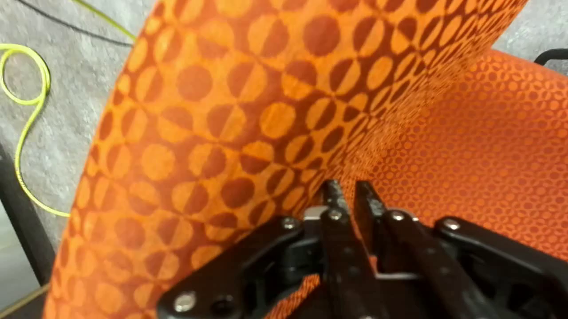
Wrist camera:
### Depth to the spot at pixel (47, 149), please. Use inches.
49.6

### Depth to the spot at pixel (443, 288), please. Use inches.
3.2

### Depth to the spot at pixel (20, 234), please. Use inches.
50.6

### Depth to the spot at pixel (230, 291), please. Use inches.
3.5

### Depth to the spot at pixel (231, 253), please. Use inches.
4.1

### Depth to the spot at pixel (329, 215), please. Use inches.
5.0

